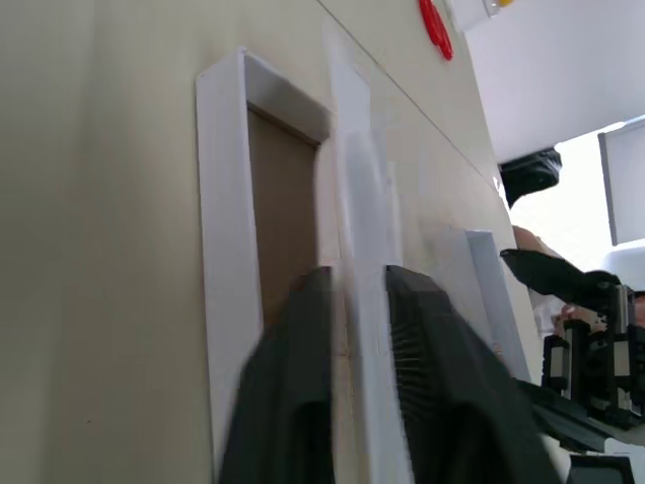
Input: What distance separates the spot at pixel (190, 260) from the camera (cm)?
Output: 11.4 cm
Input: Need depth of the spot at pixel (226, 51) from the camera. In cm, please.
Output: 15.2 cm
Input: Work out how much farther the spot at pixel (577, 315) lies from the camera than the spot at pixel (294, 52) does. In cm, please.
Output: 5.1 cm
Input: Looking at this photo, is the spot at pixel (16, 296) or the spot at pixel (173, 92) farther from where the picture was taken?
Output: the spot at pixel (173, 92)
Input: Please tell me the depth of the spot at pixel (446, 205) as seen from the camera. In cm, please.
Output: 36.0 cm
